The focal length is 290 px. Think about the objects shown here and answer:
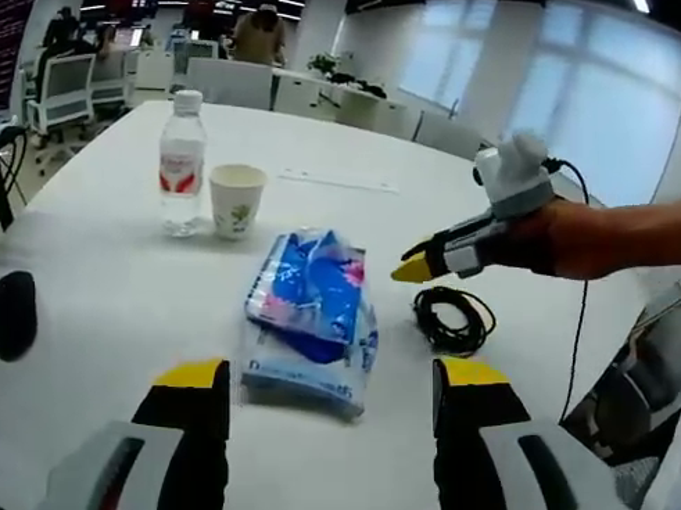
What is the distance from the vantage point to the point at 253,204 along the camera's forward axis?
338 millimetres

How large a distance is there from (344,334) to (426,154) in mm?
1059

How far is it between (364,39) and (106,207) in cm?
617.6

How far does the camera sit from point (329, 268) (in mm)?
333

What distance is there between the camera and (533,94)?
2.032 meters

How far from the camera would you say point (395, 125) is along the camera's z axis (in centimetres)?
323.8

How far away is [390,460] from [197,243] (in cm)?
31.4

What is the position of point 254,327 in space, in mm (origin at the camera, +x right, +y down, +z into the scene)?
(-76, 66, 250)

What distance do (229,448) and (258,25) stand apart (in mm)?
2812

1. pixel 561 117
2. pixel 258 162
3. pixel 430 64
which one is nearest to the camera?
pixel 258 162

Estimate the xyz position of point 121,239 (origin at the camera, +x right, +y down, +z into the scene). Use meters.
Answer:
(-0.268, -0.015, 0.286)

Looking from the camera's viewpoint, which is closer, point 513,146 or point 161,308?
point 513,146

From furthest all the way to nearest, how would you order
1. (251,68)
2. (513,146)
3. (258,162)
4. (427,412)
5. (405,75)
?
(405,75), (251,68), (258,162), (427,412), (513,146)

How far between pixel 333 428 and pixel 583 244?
256 millimetres

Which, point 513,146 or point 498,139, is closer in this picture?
point 513,146

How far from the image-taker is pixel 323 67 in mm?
3120

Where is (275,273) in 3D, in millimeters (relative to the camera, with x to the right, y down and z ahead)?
(-67, 20, 297)

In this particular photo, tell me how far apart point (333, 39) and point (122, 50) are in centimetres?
446.1

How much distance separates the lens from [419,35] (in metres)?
3.408

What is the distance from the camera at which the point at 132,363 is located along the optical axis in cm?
18.8

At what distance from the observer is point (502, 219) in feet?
0.765

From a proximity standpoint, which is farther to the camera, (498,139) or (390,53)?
(390,53)

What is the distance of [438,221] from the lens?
60.1 cm
